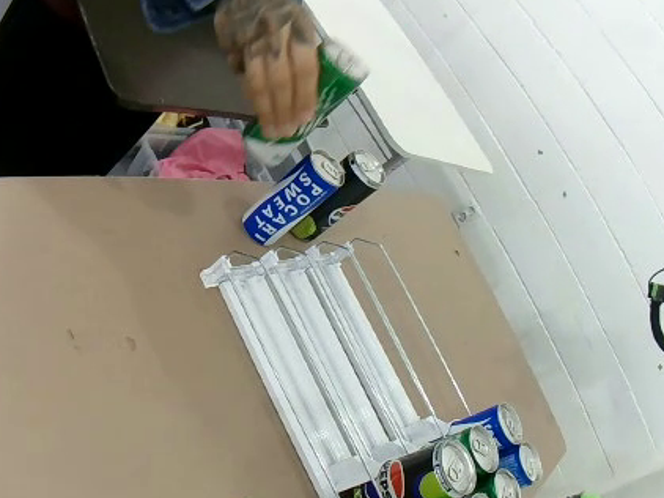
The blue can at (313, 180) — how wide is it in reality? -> It's about 4.8 cm across.
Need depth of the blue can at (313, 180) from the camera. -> Roughly 60.6 cm from the viewpoint.
